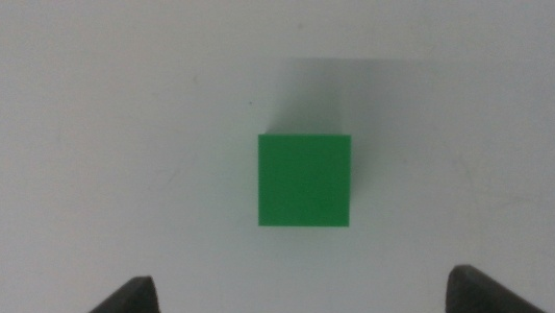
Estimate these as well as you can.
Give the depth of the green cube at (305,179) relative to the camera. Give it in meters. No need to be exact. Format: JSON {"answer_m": 0.24}
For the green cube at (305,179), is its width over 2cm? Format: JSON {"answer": true}
